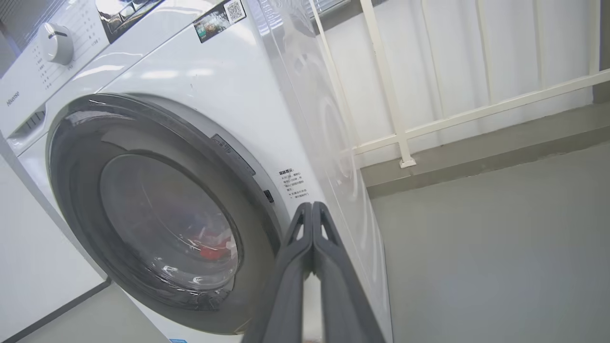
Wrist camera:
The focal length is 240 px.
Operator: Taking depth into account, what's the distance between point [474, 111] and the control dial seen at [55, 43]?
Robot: 1238mm
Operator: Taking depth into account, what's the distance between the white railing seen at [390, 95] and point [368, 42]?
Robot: 239mm
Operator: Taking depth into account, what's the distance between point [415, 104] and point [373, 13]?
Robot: 411mm
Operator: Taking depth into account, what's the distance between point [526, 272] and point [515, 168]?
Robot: 512mm
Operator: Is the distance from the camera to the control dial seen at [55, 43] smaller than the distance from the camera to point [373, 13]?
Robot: Yes
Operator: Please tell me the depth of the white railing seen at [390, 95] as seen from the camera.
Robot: 968mm
